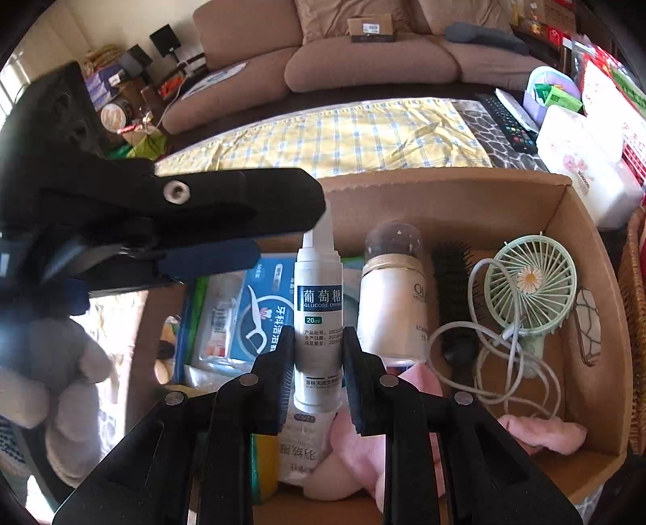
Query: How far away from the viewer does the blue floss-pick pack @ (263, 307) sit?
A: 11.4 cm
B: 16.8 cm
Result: B
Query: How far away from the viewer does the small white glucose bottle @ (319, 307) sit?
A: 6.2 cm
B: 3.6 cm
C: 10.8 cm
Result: C
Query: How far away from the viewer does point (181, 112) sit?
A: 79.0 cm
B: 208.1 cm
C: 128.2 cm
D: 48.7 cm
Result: A
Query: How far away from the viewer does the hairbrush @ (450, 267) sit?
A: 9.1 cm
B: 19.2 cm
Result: B
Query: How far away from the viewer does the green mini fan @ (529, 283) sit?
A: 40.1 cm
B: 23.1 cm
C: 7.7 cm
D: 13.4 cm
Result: D
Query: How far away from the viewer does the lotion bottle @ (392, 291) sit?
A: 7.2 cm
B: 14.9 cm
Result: B
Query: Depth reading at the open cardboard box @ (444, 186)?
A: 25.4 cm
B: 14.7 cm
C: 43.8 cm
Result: B
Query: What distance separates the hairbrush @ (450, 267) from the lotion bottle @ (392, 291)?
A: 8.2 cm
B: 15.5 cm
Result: A
